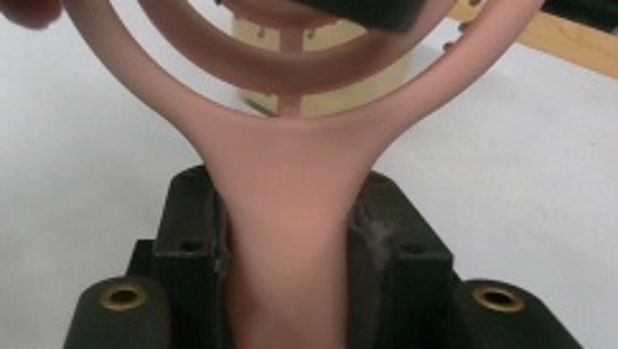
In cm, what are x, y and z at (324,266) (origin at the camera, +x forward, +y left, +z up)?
(7.6, -0.2, -1.2)

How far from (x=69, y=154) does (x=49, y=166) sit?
13 mm

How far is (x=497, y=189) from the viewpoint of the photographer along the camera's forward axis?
295 mm

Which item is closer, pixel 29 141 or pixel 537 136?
pixel 29 141

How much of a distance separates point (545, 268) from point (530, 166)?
6.8 cm

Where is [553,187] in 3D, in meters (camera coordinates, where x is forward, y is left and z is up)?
(0.299, -0.120, -0.007)

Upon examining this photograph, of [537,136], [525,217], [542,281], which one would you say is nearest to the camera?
[542,281]

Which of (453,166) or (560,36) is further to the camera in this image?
(560,36)

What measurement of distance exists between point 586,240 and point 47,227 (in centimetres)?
25.1

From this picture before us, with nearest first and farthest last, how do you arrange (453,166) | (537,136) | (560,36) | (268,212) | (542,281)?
(268,212) → (542,281) → (453,166) → (537,136) → (560,36)

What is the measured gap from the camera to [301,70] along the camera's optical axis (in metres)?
0.071

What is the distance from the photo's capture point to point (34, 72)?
1.096ft

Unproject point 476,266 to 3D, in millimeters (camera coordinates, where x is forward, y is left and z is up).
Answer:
(257, -72, -41)

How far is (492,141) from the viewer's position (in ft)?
1.057

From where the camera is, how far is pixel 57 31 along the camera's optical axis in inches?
14.57

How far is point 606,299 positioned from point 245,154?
0.755 feet

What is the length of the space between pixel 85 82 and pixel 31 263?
140 mm

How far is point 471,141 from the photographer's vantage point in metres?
0.321

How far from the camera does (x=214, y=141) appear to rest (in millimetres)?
71

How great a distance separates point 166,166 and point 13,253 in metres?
0.087

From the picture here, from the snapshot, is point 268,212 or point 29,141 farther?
point 29,141

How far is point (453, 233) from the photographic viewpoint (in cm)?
27.0

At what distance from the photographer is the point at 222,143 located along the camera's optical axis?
7.1 centimetres
